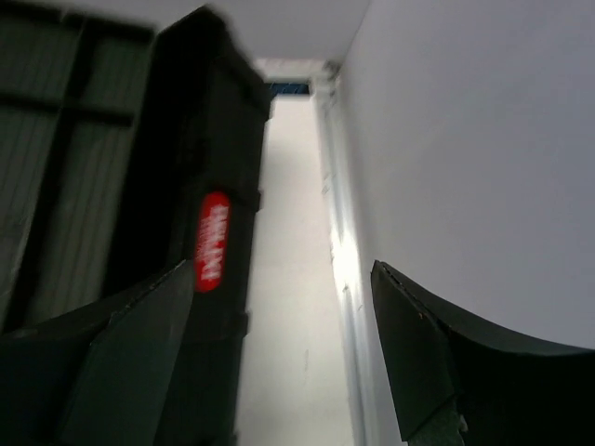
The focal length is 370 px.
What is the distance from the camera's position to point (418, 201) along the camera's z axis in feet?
1.31

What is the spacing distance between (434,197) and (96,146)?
32.9cm

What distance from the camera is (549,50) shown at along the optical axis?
0.23m

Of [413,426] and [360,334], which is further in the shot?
[360,334]

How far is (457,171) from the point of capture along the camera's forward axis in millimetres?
330

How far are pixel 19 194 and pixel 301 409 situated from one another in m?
0.40

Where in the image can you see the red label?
[214, 242]

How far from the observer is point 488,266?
0.976 feet

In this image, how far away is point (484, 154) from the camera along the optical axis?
0.29 metres

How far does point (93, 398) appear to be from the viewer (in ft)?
0.25

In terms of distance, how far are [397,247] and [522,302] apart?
19.3cm

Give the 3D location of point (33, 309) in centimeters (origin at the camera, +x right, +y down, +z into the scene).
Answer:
(-21.5, 6.6, 29.3)

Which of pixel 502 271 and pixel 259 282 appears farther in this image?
pixel 259 282

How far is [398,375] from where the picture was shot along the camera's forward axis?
0.361ft

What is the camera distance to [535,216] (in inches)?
9.86

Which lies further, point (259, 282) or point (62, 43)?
point (259, 282)

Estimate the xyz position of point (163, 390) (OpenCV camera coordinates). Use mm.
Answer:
(-43, 52, 116)
